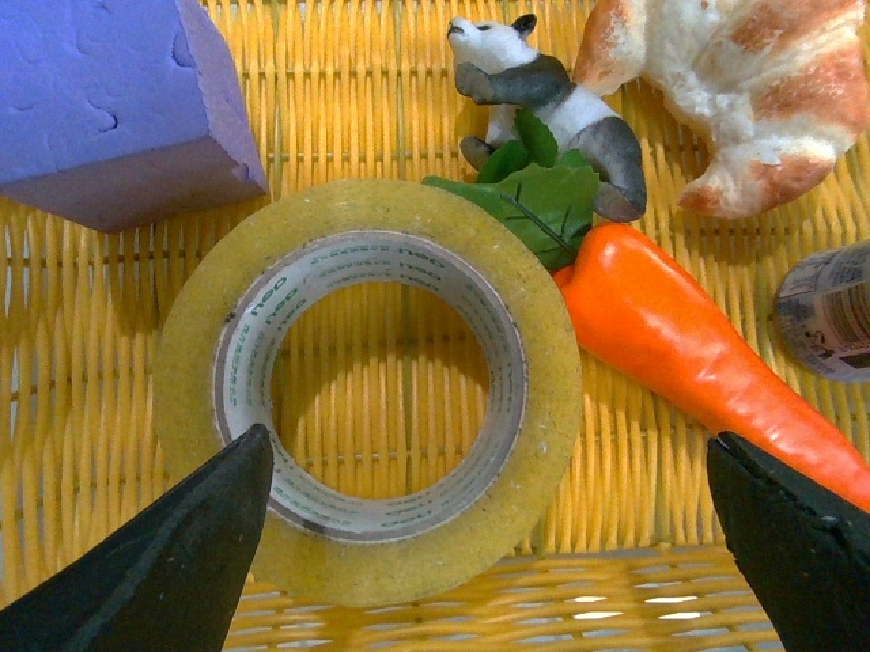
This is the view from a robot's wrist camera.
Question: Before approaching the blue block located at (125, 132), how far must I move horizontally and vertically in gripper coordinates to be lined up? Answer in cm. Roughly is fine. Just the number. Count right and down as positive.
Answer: (-9, -5)

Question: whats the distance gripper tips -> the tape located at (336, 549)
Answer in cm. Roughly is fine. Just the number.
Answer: 5

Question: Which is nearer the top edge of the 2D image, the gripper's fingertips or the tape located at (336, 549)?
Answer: the gripper's fingertips

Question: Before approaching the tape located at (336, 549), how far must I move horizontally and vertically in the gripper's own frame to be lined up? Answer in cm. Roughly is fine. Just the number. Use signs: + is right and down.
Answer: (-3, 4)

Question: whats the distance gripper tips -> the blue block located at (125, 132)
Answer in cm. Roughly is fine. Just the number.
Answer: 12

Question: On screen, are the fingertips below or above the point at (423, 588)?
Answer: above

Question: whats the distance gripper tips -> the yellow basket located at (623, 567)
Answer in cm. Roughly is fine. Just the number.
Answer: 11

